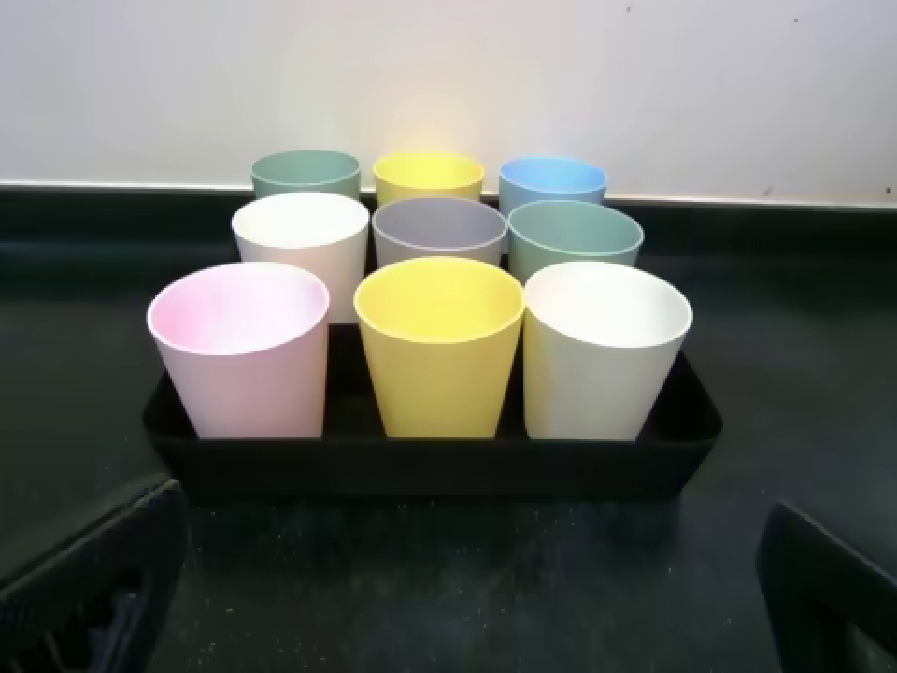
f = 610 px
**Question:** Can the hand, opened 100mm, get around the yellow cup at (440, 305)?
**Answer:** Yes.

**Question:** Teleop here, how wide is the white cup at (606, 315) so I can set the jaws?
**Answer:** 66mm.

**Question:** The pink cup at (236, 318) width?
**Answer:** 67mm.

